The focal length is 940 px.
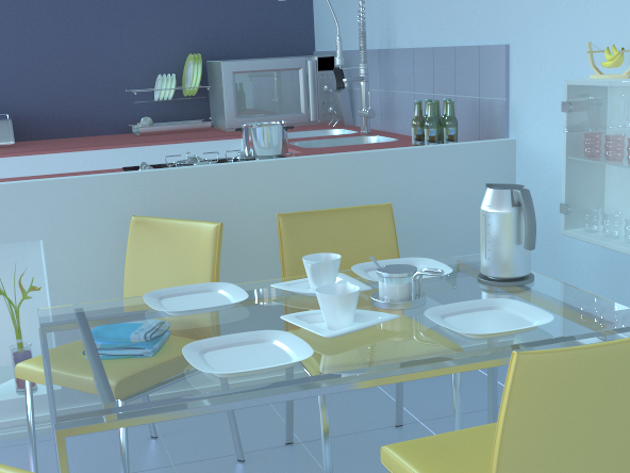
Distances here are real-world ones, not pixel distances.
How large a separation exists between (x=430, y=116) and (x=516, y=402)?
2.10 meters

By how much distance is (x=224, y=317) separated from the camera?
2038 mm

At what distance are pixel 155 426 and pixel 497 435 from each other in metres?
1.76

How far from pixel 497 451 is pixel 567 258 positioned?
5.71 ft

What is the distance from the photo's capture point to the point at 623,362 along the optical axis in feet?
4.70

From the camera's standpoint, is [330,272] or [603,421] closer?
[603,421]

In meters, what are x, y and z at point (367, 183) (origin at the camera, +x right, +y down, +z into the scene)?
(0.18, -0.18, 3.19)

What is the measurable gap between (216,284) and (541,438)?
102 cm

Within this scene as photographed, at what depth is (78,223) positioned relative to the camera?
9.54 feet

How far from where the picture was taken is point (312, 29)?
530 centimetres

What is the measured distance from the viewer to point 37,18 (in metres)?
4.85

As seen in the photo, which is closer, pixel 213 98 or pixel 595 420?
pixel 595 420

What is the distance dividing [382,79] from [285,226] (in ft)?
6.32

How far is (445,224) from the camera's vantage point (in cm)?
330

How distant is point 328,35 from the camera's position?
5097 millimetres

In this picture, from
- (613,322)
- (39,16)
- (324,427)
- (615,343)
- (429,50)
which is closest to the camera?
(615,343)

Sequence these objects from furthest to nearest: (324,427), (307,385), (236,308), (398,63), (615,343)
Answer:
(398,63) > (324,427) > (236,308) > (307,385) > (615,343)

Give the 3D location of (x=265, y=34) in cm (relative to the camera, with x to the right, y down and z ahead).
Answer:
(-27, -109, 522)

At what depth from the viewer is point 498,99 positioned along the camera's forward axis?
3390 millimetres

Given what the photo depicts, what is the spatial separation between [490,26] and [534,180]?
1.98 ft

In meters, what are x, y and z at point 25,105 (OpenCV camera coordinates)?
(-1.49, -0.67, 4.90)

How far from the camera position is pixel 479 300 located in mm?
1996
